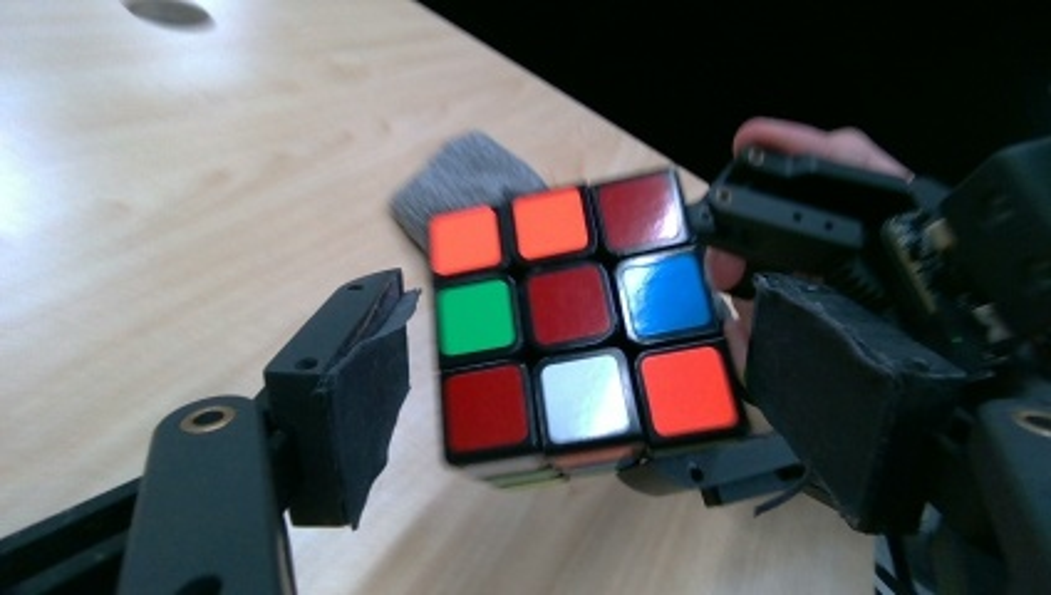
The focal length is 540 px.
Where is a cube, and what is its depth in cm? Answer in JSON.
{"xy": [571, 326], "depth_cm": 12.7}
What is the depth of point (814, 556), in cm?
22.8
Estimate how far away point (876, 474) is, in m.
0.069
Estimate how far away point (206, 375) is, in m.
0.188
